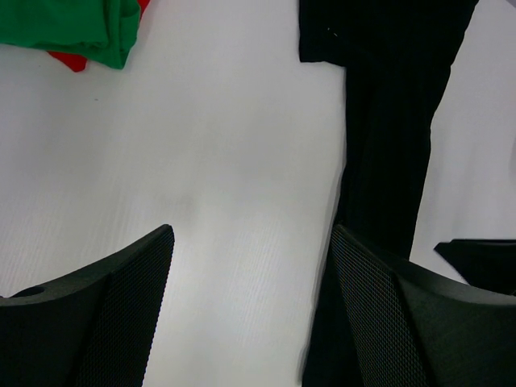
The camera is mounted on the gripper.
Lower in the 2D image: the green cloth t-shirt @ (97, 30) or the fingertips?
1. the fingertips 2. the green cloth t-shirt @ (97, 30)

1.

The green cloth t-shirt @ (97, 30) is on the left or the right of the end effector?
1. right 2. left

2.

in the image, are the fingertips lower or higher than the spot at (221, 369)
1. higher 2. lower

1.

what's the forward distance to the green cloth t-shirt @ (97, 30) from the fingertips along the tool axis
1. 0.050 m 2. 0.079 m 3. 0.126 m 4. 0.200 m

4.

